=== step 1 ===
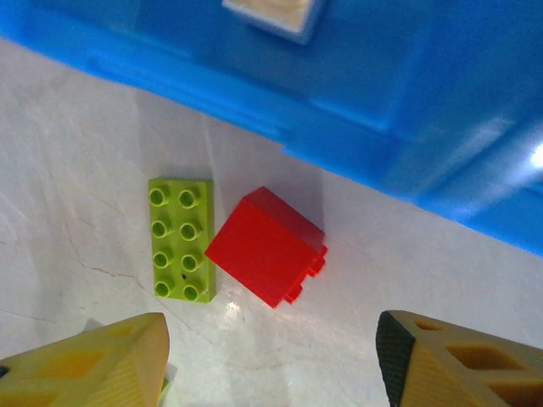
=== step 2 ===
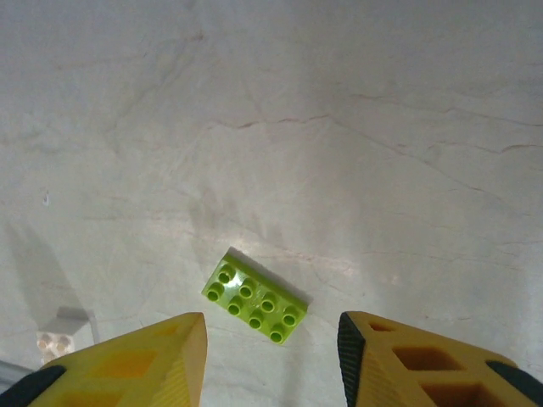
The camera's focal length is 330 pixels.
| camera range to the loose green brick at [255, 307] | 8 inches |
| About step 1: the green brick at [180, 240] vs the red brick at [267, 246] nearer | The red brick |
